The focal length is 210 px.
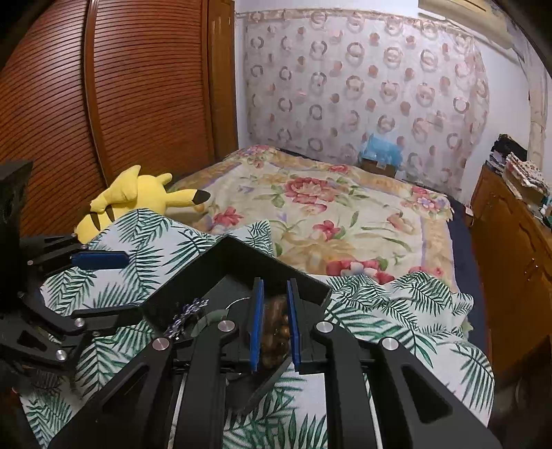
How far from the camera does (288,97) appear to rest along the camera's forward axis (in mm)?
1718

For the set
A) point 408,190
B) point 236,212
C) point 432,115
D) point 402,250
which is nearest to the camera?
point 402,250

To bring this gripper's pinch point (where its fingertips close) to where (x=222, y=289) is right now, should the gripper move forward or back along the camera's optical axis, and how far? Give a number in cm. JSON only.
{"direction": "forward", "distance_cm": 10.9}

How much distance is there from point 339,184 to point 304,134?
1.075 m

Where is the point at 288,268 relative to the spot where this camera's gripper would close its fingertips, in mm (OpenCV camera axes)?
(11, -4, 65)

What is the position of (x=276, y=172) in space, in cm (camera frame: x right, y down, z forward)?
(0.6, -34.7, 118.2)

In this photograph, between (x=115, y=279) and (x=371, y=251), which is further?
(x=371, y=251)

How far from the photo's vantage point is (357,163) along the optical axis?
1783mm

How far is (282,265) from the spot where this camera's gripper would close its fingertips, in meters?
0.068

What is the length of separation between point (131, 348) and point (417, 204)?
1.220 m

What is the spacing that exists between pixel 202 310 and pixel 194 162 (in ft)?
3.832

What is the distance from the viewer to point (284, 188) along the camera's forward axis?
1.028 metres

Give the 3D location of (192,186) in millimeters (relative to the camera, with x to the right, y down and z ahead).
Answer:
(-385, -215, 922)

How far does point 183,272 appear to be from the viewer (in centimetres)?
19.3

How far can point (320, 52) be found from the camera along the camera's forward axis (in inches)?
51.89

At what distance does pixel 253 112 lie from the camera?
1972mm

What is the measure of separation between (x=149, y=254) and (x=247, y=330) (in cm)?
27.8

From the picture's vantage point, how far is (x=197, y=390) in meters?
0.047

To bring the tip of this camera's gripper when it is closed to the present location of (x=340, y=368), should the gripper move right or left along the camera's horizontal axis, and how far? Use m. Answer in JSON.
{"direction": "right", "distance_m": 0.021}

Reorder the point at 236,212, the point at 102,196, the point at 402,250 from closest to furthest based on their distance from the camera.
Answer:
the point at 102,196 < the point at 402,250 < the point at 236,212

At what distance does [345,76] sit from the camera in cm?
137.4

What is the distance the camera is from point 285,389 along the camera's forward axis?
15.5 cm

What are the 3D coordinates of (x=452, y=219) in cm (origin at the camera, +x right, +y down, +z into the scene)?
(93.0, -7.3, 82.6)

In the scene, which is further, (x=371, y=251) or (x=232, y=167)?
(x=232, y=167)

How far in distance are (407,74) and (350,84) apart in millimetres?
530

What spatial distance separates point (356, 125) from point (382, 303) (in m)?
1.667

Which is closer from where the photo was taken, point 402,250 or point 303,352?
point 303,352
